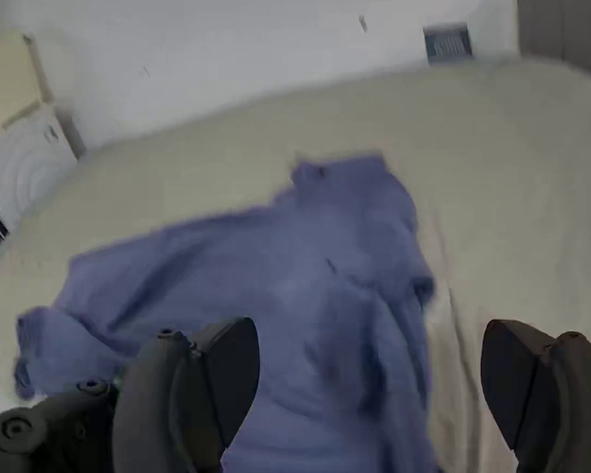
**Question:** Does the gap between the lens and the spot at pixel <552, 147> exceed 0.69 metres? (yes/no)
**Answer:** No

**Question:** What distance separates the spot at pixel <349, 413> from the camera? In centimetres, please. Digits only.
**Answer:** 20.8

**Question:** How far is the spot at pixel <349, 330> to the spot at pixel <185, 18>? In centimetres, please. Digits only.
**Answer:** 130.7

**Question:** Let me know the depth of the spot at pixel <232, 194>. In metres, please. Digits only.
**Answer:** 0.545

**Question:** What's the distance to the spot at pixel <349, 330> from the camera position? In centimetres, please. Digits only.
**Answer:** 26.5

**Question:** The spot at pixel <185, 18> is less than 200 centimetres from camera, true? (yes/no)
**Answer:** Yes

